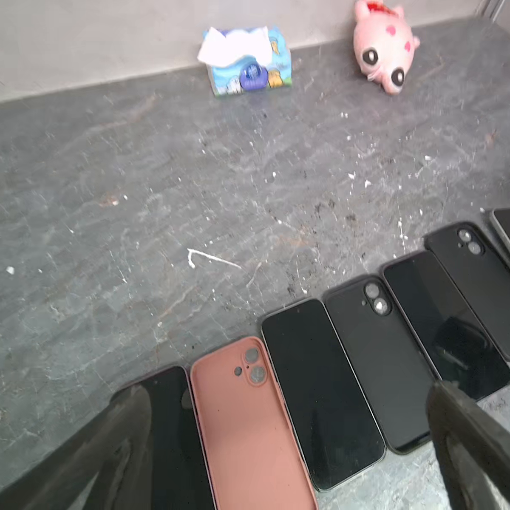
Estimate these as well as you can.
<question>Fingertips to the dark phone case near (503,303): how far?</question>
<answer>My estimate: 13 in.</answer>
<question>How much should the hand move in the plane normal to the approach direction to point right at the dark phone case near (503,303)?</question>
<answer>It's 10 in to the right and 5 in down in the gripper's frame.</answer>
